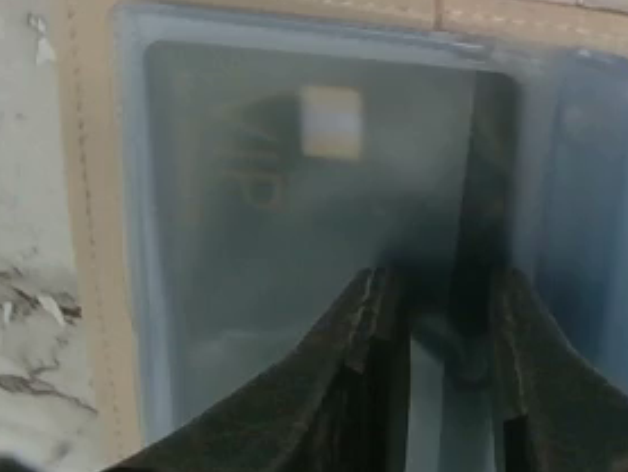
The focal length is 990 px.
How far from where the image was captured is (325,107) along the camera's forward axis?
0.478ft

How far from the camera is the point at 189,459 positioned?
8.1cm

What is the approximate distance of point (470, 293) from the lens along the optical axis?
5.96 inches

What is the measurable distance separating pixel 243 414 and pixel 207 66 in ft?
0.235

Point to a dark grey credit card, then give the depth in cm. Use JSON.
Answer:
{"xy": [264, 216], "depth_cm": 15.9}

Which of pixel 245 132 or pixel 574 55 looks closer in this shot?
pixel 574 55

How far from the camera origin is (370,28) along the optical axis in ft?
0.453

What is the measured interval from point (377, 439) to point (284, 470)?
30mm

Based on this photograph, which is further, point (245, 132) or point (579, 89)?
point (245, 132)

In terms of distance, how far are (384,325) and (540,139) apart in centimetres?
3.9

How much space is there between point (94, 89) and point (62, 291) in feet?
0.138

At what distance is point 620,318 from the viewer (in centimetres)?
14.4

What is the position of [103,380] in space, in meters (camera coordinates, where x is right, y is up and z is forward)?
(-0.037, -0.026, 0.190)

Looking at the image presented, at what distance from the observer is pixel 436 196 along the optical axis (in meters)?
0.146

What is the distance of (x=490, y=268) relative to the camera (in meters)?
0.148

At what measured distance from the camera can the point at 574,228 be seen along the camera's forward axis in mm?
140

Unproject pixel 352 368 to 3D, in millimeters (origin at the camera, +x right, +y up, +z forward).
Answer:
(4, -13, 102)
